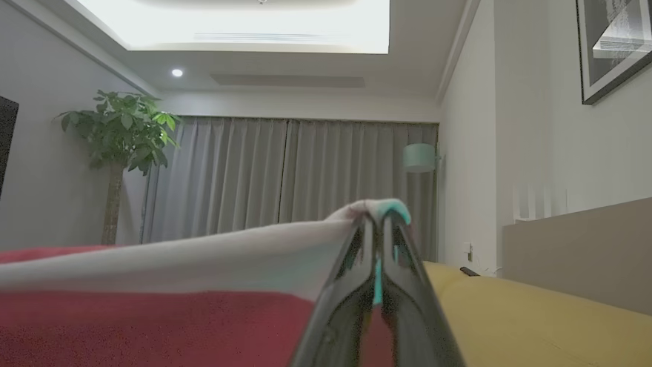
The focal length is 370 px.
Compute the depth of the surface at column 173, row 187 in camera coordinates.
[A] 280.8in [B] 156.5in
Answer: B
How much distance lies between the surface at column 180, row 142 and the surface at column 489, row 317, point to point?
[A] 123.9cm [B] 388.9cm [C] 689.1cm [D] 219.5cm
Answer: B
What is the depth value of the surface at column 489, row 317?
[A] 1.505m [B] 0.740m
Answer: B
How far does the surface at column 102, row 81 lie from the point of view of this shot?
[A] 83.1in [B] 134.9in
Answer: B
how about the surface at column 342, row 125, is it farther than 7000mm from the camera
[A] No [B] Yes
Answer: A
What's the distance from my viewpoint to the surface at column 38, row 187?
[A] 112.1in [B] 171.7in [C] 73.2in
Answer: A
